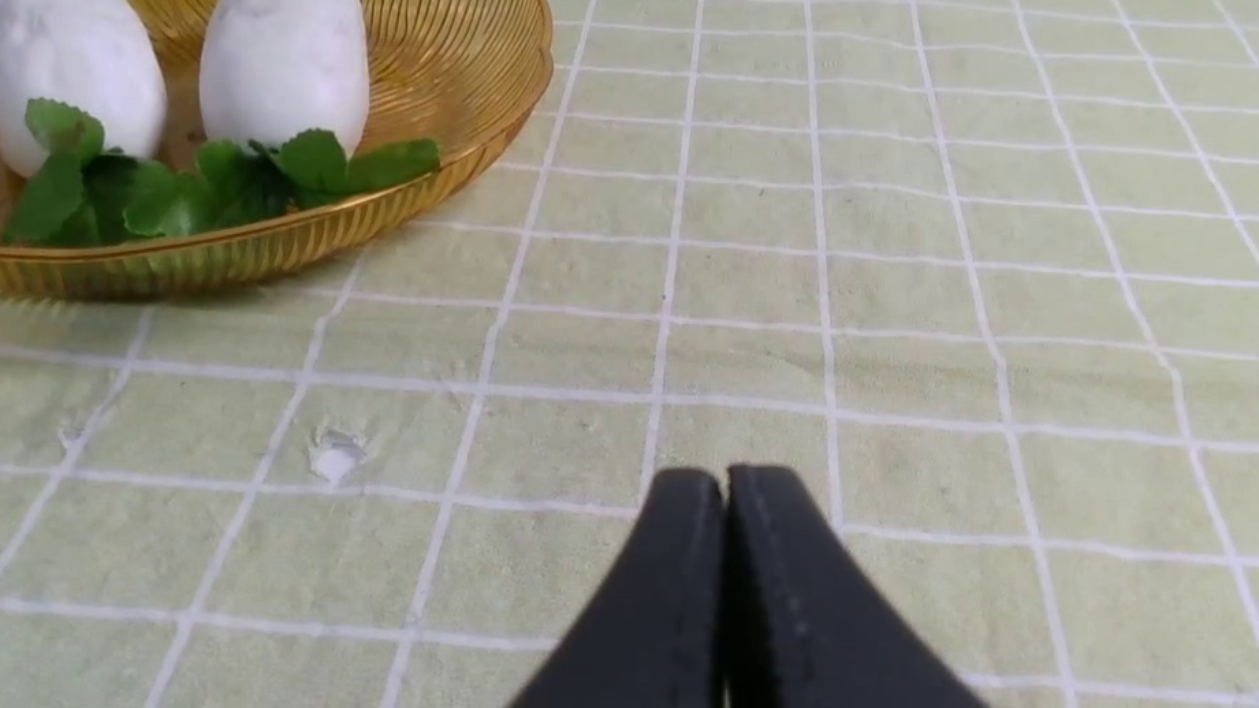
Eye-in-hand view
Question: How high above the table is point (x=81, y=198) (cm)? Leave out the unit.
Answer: 4

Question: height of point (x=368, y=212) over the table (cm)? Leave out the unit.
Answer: 3

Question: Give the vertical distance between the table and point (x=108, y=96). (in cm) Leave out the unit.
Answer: 4

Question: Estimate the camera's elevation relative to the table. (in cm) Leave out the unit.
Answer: 23

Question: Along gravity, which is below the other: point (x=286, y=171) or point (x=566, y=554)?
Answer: point (x=566, y=554)

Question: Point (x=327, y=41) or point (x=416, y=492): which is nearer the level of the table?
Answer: point (x=416, y=492)

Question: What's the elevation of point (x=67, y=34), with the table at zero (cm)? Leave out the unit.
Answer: 5

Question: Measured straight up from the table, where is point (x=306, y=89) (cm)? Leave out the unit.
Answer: 4

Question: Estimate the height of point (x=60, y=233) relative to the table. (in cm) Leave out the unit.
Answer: 3

